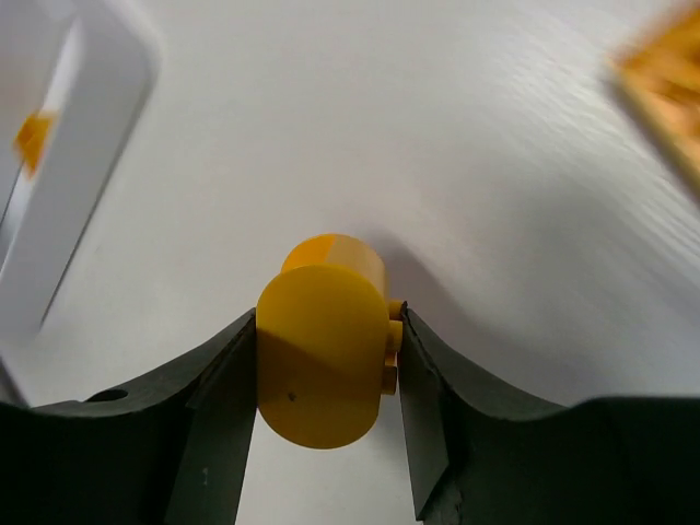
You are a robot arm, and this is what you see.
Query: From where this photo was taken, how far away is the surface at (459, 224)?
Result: Its depth is about 7.0 in.
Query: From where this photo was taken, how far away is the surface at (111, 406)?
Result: Its depth is about 2.5 in.
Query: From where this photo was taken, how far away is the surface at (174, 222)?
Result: Its depth is about 10.2 in.
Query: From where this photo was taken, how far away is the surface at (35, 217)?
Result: Its depth is about 10.5 in.
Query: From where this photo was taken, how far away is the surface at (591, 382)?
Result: Its depth is about 6.4 in.
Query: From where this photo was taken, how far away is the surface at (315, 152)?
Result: Its depth is about 8.1 in.
